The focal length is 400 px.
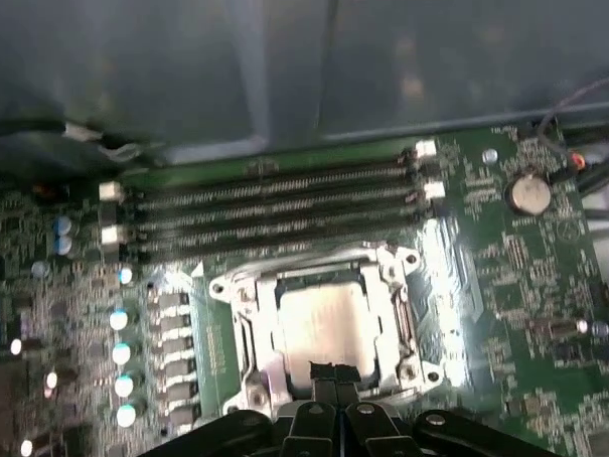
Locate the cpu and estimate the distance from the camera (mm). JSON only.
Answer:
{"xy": [327, 322], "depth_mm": 184}

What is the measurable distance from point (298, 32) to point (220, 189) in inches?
3.89

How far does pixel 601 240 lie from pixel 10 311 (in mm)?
309

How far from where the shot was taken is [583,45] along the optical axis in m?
0.148

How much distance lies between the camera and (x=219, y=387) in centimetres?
18.5

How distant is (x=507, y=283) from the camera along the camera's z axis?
198mm

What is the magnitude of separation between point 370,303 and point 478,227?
0.070 meters

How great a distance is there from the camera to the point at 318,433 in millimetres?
99

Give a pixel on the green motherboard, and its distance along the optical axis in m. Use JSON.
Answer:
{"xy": [512, 284], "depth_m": 0.198}

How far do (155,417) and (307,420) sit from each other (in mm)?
108

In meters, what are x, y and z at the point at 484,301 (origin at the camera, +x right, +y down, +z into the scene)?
(0.089, 0.036, 0.196)

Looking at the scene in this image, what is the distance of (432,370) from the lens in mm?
188

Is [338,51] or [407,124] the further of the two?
[407,124]

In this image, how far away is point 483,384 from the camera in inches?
7.44

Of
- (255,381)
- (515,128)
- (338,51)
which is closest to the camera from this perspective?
(338,51)

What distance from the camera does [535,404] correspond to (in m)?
0.187

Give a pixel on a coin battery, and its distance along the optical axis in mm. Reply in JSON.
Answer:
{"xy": [528, 192], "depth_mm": 200}

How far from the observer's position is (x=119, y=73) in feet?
0.426

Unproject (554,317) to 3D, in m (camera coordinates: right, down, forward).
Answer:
(0.125, 0.045, 0.196)

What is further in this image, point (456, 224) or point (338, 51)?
point (456, 224)
